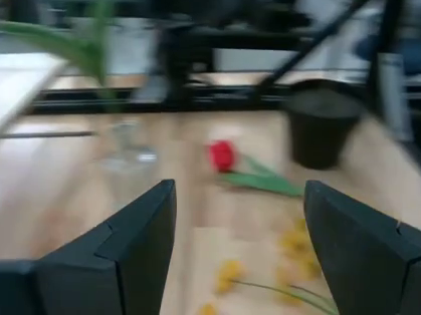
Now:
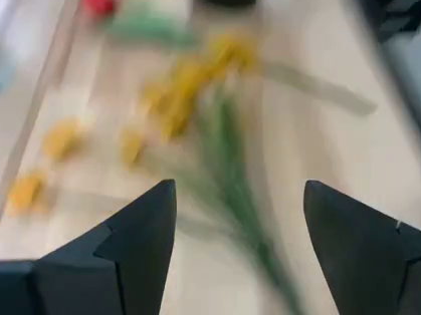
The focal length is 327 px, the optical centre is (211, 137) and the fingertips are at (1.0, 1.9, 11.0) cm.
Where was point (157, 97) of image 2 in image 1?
[294, 243]
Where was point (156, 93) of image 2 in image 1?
[293, 239]
